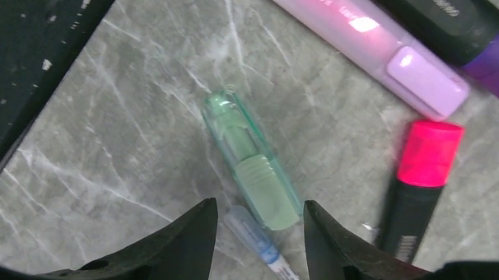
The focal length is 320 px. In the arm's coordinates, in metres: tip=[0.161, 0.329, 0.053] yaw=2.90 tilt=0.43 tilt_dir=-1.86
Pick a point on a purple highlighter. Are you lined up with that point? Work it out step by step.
Purple highlighter: pixel (450, 11)
Going straight down, the gripper lands at: (259, 171)
Gap right in the image ≈ 0.083 m
Gap up in the image ≈ 0.082 m
Image right, in the arm's axes = (cos(yaw), sin(yaw)) = (cos(2.90), sin(2.90)) = (-0.971, 0.239)
Image up, in the arm's axes = (-sin(yaw), cos(yaw)) = (-0.239, -0.971)
Move = gap right * image right + gap up * image up = 0.083 * (-0.971, 0.239) + 0.082 * (-0.239, -0.971) = (-0.100, -0.060) m
Goal = tip + move = (0.161, 0.329) + (-0.100, -0.060) = (0.061, 0.269) m
Distance to move = sqrt((-0.100)^2 + (-0.060)^2) = 0.117 m
Lined up (within 0.02 m)? 0.117 >= 0.02, so no
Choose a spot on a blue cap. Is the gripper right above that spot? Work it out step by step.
Blue cap: pixel (265, 251)
Going straight down, the gripper lands at: (259, 171)
Gap right in the image ≈ 0.003 m
Gap up in the image ≈ -0.053 m
Image right, in the arm's axes = (cos(yaw), sin(yaw)) = (cos(2.90), sin(2.90)) = (-0.971, 0.239)
Image up, in the arm's axes = (-sin(yaw), cos(yaw)) = (-0.239, -0.971)
Move = gap right * image right + gap up * image up = 0.003 * (-0.971, 0.239) + (-0.053) * (-0.239, -0.971) = (0.010, 0.052) m
Goal = tip + move = (0.161, 0.329) + (0.010, 0.052) = (0.171, 0.381) m
Distance to move = sqrt(0.010^2 + 0.052^2) = 0.053 m
Lined up (within 0.02 m)? 0.053 >= 0.02, so no
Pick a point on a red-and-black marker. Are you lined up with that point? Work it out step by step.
Red-and-black marker: pixel (422, 179)
Going straight down, the gripper lands at: (259, 171)
Gap right in the image ≈ 0.085 m
Gap up in the image ≈ 0.001 m
Image right, in the arm's axes = (cos(yaw), sin(yaw)) = (cos(2.90), sin(2.90)) = (-0.971, 0.239)
Image up, in the arm's axes = (-sin(yaw), cos(yaw)) = (-0.239, -0.971)
Move = gap right * image right + gap up * image up = 0.085 * (-0.971, 0.239) + 0.001 * (-0.239, -0.971) = (-0.083, 0.019) m
Goal = tip + move = (0.161, 0.329) + (-0.083, 0.019) = (0.078, 0.348) m
Distance to move = sqrt((-0.083)^2 + 0.019^2) = 0.085 m
Lined up (within 0.02 m)? 0.085 >= 0.02, so no
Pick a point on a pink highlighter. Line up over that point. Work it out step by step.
Pink highlighter: pixel (362, 40)
Going straight down, the gripper lands at: (259, 171)
Gap right in the image ≈ 0.047 m
Gap up in the image ≈ 0.069 m
Image right, in the arm's axes = (cos(yaw), sin(yaw)) = (cos(2.90), sin(2.90)) = (-0.971, 0.239)
Image up, in the arm's axes = (-sin(yaw), cos(yaw)) = (-0.239, -0.971)
Move = gap right * image right + gap up * image up = 0.047 * (-0.971, 0.239) + 0.069 * (-0.239, -0.971) = (-0.062, -0.056) m
Goal = tip + move = (0.161, 0.329) + (-0.062, -0.056) = (0.099, 0.273) m
Distance to move = sqrt((-0.062)^2 + (-0.056)^2) = 0.084 m
Already lined up (within 0.02 m)? 0.084 >= 0.02, so no
